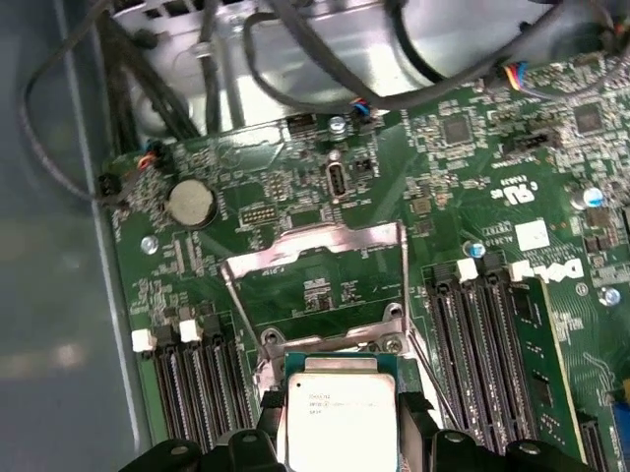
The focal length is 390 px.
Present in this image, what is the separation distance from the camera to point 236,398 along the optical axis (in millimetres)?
171

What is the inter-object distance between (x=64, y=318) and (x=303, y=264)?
9.4cm

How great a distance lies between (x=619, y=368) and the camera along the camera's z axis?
6.58 inches

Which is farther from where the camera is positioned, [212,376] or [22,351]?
[212,376]

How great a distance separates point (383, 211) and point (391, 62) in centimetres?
7.7

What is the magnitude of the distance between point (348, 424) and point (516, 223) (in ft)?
0.364

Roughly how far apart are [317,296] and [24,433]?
110mm

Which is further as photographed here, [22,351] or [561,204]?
[561,204]

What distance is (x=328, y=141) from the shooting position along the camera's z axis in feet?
0.576

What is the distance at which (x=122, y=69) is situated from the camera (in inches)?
7.77

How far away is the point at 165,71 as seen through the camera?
200 mm

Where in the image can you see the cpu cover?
(315, 237)

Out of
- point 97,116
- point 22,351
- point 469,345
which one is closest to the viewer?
point 22,351

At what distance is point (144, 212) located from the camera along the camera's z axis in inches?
7.00

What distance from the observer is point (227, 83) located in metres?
0.195

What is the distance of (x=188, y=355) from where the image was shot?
0.555ft

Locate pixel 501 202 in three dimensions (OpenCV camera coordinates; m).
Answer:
(0.083, -0.018, 0.172)

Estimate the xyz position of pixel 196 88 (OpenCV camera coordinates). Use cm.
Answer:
(-6.0, -7.8, 19.7)
